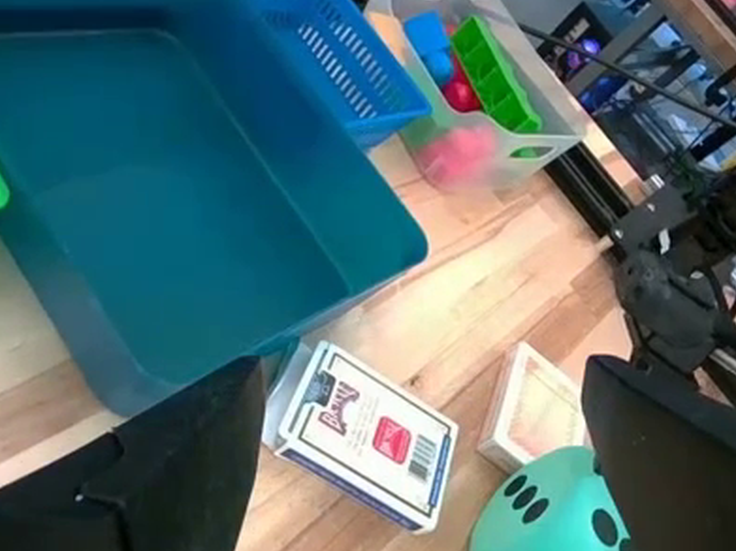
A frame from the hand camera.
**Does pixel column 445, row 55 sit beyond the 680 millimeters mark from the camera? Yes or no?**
No.

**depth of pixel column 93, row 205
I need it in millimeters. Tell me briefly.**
Along the camera's viewing axis, pixel column 93, row 205 is 327 millimeters out.

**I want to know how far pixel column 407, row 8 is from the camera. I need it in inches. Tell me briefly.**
The distance between the lens and pixel column 407, row 8 is 21.7 inches.

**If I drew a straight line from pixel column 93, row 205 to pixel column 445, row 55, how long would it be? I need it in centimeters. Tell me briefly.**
The distance separating pixel column 93, row 205 and pixel column 445, row 55 is roughly 33.1 centimeters.

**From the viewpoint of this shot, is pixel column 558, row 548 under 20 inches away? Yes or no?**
Yes.

